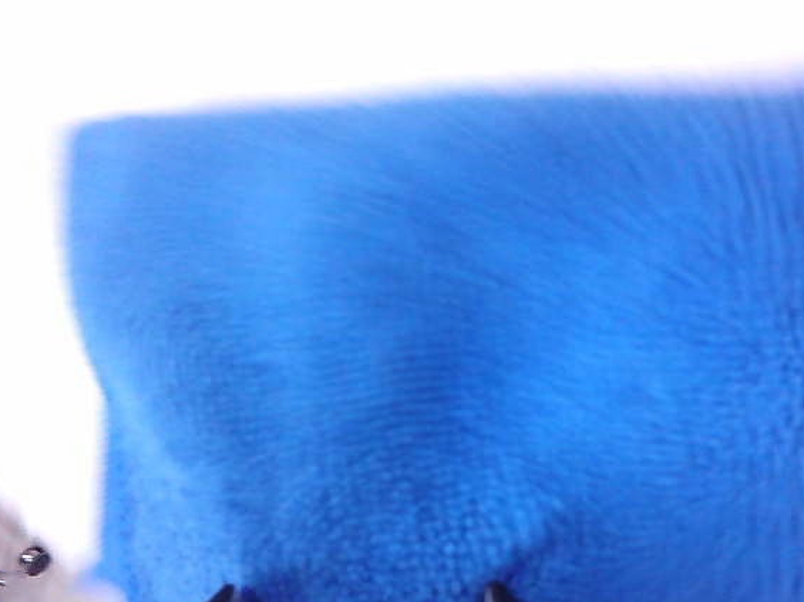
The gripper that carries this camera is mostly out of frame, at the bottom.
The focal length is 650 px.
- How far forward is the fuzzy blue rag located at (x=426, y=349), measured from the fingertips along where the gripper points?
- It's 30 millimeters.
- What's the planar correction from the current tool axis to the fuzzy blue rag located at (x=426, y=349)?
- It's 9 millimeters right and 23 millimeters up.
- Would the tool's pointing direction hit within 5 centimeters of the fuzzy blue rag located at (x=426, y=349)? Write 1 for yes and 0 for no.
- 1
